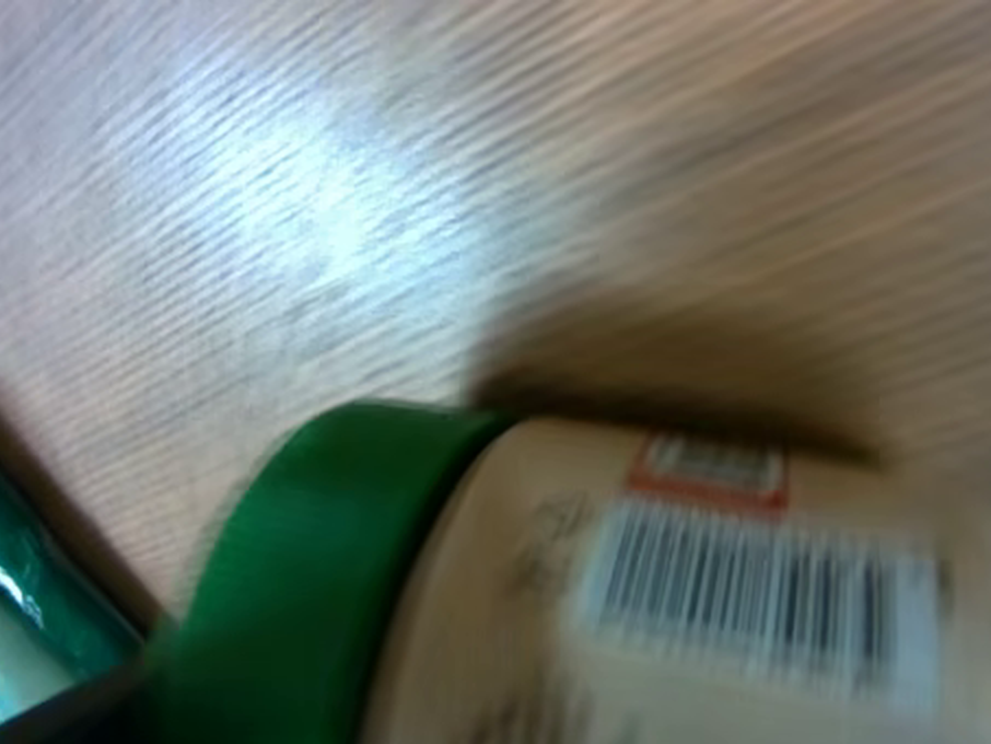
**Question:** Along its longest axis, how long is the barcode at (801, 602)?
**Answer:** The actual length of the barcode at (801, 602) is close to 1.3 inches.

**Question:** What's the distance from my viewpoint to the barcode at (801, 602)?
**Answer:** In camera coordinates, the barcode at (801, 602) has a depth of 2.6 inches.

